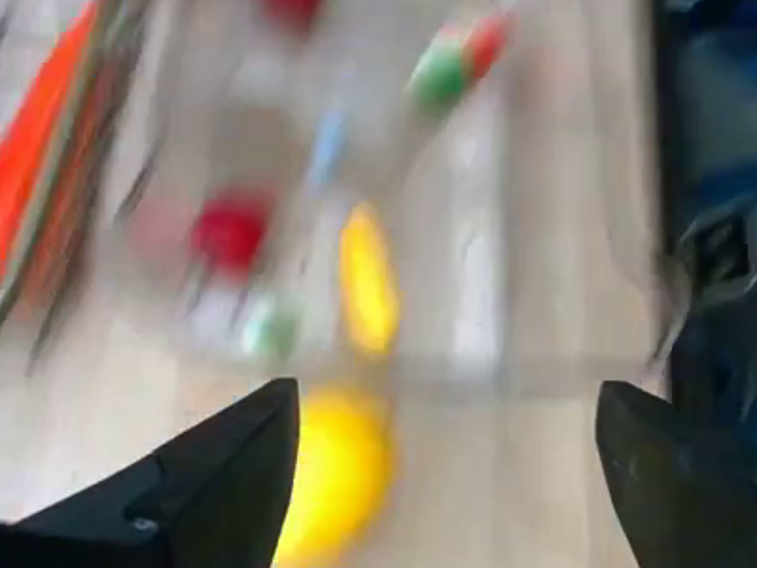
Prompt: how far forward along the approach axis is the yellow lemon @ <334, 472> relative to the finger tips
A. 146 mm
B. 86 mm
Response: B. 86 mm

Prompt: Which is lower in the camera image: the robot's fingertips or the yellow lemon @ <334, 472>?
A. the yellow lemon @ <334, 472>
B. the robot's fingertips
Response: A. the yellow lemon @ <334, 472>

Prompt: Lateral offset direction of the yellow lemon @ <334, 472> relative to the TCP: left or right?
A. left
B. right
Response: A. left

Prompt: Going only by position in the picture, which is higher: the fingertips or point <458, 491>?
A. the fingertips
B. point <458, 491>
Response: A. the fingertips

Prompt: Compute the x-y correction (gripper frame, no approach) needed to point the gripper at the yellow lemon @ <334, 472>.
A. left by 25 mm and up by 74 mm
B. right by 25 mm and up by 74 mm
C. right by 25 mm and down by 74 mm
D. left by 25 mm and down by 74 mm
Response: D. left by 25 mm and down by 74 mm

